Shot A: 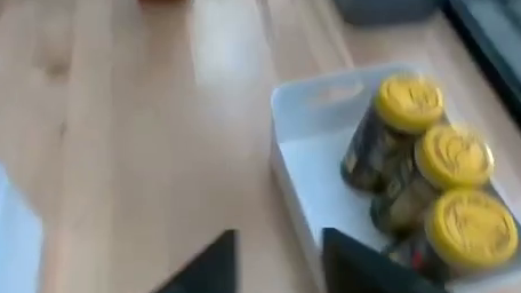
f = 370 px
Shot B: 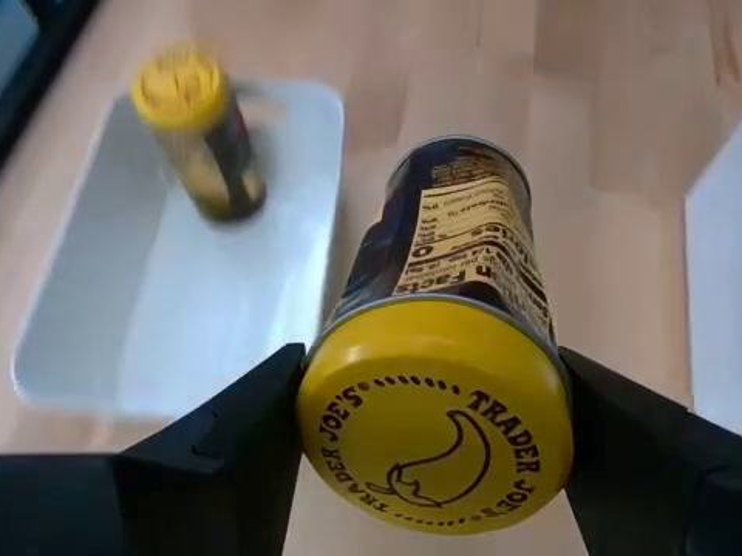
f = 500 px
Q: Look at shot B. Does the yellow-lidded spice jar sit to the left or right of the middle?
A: left
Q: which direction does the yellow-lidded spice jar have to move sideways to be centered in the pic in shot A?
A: left
